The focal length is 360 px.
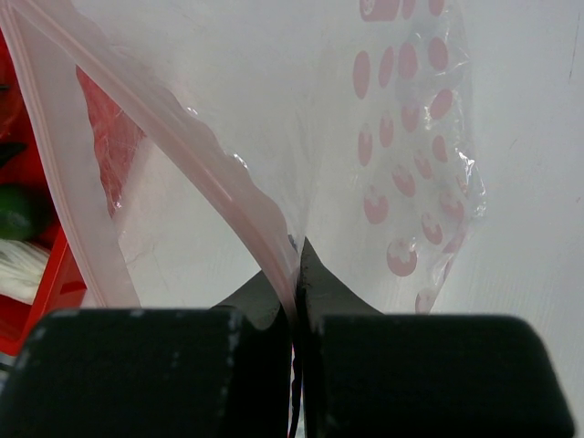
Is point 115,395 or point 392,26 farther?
point 392,26

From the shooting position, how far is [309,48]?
386mm

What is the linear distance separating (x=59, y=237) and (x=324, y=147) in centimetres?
26.8

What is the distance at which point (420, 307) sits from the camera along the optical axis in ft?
1.17

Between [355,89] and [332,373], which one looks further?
[355,89]

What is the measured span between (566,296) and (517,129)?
17.0cm

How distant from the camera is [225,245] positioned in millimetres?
376

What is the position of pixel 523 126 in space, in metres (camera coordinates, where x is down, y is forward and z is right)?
(-0.096, 0.355, 0.229)

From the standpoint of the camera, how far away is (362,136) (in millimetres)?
379

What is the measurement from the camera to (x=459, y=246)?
1.162 ft

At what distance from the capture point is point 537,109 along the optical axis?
0.35 meters

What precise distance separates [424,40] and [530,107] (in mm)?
127

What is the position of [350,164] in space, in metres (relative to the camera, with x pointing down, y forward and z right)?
(-0.060, 0.379, 0.058)

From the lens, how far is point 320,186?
37.8 centimetres

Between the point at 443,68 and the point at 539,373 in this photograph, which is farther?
the point at 443,68

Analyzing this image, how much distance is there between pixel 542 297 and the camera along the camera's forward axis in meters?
0.34

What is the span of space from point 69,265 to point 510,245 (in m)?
0.42

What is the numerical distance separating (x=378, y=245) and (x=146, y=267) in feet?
0.81

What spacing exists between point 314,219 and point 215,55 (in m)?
0.21

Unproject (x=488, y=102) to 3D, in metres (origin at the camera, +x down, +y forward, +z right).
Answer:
(-0.122, 0.361, 0.196)

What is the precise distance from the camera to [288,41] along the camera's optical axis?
38.7cm
